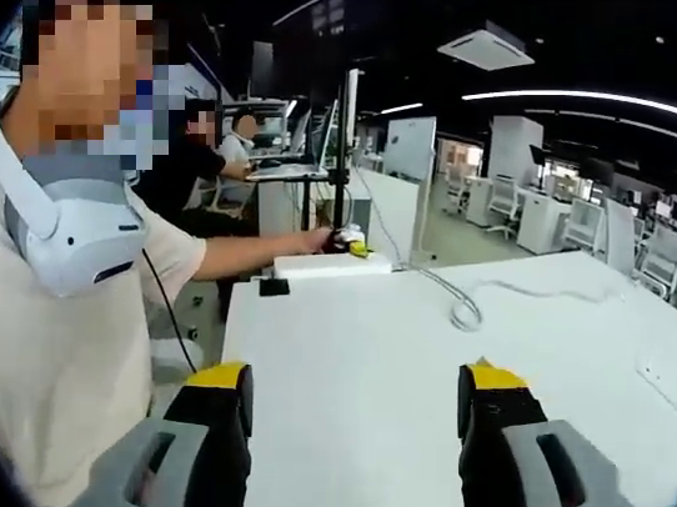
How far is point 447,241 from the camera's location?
305.1 cm

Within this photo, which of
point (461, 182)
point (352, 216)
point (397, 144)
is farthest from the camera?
point (461, 182)

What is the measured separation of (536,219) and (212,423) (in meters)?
3.777

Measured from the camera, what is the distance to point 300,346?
12.14 inches

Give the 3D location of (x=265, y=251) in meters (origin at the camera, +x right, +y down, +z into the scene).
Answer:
(-0.147, -0.003, 0.517)

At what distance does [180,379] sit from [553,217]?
394.2 centimetres

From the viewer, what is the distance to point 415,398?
236 mm

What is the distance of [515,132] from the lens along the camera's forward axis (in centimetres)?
449.5

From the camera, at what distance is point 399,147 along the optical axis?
8.603 feet

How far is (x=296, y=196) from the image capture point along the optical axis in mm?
1746

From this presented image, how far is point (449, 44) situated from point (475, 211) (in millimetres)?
2656

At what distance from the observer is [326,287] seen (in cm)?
44.5

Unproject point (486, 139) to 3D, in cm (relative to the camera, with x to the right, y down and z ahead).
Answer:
(334.7, -262.0, 491.2)

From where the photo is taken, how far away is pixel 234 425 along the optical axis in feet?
0.222

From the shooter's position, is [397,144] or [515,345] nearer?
[515,345]

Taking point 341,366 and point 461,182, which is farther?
point 461,182

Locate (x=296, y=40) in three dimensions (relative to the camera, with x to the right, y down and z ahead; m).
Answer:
(-0.184, -0.847, 0.787)

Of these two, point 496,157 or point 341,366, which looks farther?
point 496,157

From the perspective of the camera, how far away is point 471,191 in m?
3.867

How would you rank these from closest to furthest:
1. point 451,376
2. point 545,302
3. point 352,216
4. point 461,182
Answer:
1. point 451,376
2. point 545,302
3. point 352,216
4. point 461,182

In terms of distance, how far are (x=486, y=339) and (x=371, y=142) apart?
532.3 cm

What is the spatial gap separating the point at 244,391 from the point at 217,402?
16 mm

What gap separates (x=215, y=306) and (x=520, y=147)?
6.322m
